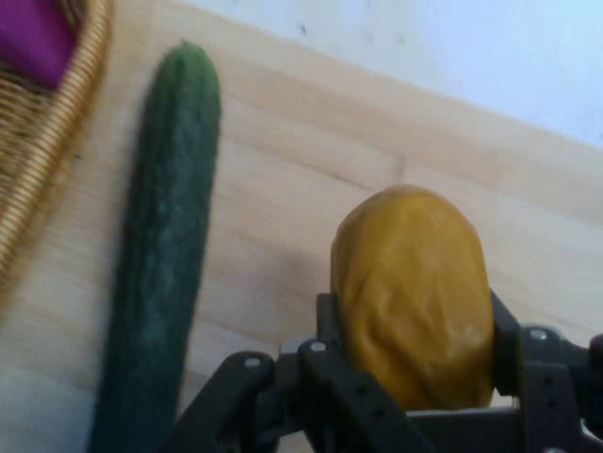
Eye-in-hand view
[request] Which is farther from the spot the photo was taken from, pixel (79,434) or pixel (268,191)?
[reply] Pixel (268,191)
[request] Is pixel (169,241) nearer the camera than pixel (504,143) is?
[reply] Yes
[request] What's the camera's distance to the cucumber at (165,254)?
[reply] 10.5 inches
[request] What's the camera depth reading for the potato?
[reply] 6.0 inches
